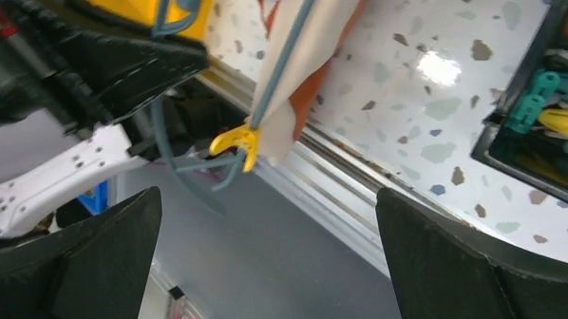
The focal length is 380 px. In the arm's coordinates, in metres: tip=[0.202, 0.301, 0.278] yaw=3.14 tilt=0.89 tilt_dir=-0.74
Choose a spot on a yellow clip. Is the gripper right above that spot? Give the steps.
Yellow clip: at (241, 138)
Spot straight below the gripper: (469, 100)
Error right in the picture ≈ -0.111 m
Error up in the picture ≈ -0.019 m
Picture right, in the arm's axes = (cos(yaw), sin(yaw)) = (cos(3.14), sin(3.14)) = (-1.000, 0.002)
Picture up, in the arm's axes = (-sin(yaw), cos(yaw)) = (-0.002, -1.000)
Move = error right · picture right + error up · picture up = -0.111 · (-1.000, 0.002) + (-0.019) · (-0.002, -1.000) = (0.111, 0.019) m
Target = tip + move = (0.202, 0.301) + (0.111, 0.019) = (0.313, 0.320) m
Distance to move = √(0.111² + 0.019²) = 0.113 m
Lined up (within 0.02 m)? 0.113 ≥ 0.02, so no
